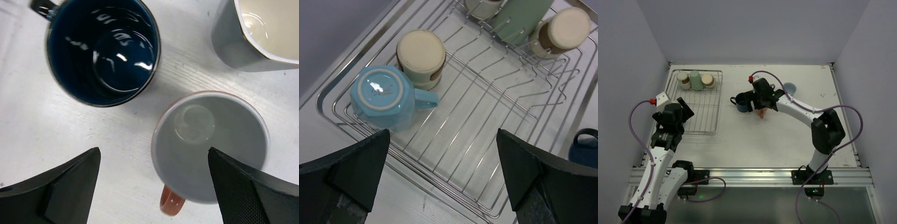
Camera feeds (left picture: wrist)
the salmon-pink mug seen at (194,154) vs the navy mug seen at (103,47) closer to fingers - the salmon-pink mug
